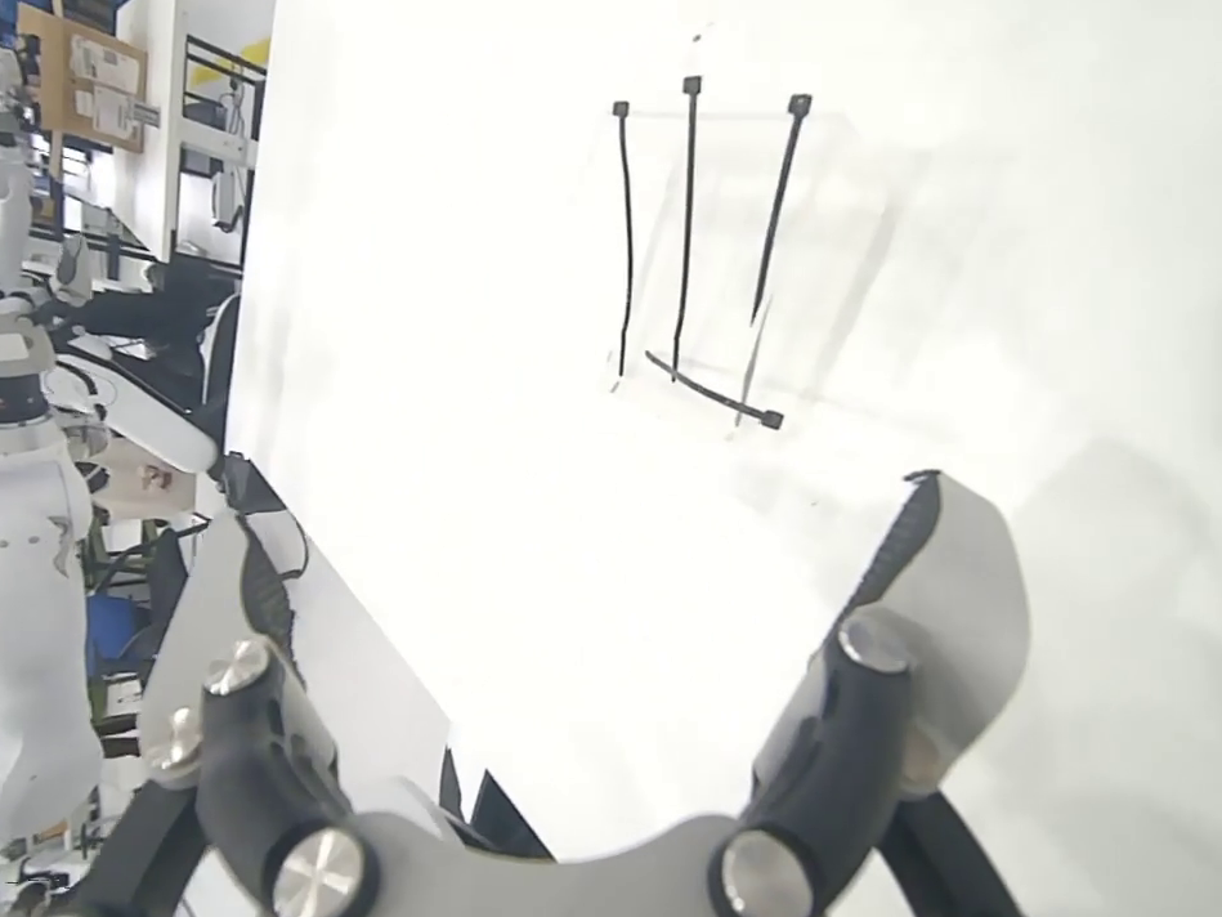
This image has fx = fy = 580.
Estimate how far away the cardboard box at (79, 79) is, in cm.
131.6
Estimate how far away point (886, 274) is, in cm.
18.1
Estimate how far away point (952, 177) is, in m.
0.169
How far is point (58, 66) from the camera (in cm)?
128.6
